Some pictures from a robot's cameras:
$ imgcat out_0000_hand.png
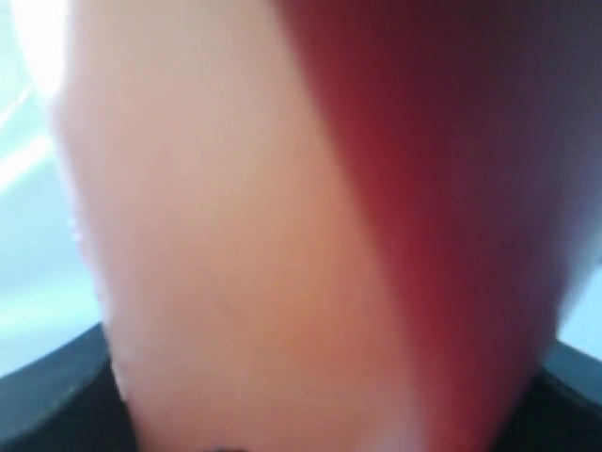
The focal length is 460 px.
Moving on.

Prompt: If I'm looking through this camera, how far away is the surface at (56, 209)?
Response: Approximately 45.8 cm

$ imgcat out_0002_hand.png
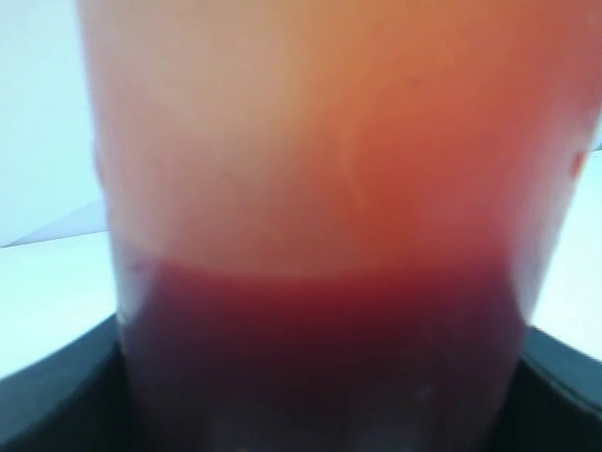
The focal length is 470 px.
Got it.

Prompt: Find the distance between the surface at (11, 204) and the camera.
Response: Approximately 35.7 cm

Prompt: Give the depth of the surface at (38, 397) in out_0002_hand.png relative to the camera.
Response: Approximately 6.6 cm

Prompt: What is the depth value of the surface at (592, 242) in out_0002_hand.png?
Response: Approximately 40.8 cm

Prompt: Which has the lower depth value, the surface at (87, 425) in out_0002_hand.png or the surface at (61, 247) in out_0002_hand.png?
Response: The surface at (87, 425) in out_0002_hand.png

